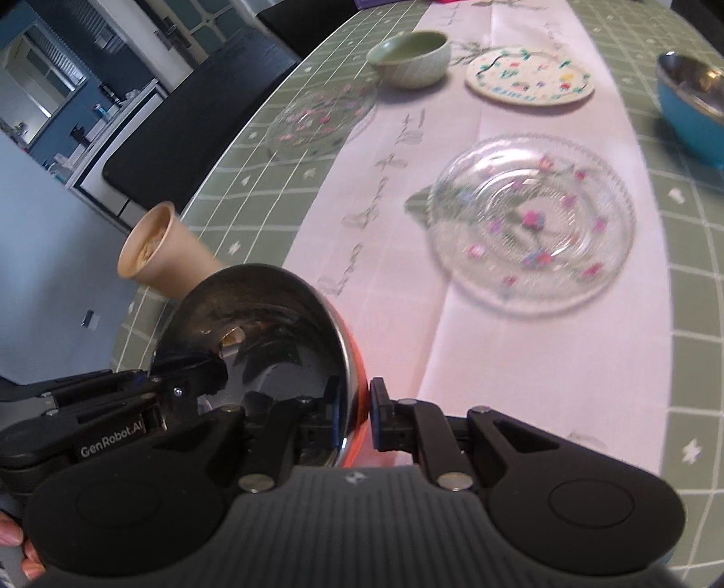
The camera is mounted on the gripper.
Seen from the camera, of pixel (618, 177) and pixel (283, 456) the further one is pixel (618, 177).
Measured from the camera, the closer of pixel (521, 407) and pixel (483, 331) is pixel (521, 407).
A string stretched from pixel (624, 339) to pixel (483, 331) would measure 8.9 centimetres.
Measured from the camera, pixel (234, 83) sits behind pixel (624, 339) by 31.5 centimetres.
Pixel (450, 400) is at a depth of 17.9 centimetres.
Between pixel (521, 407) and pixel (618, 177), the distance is 19.1 centimetres.
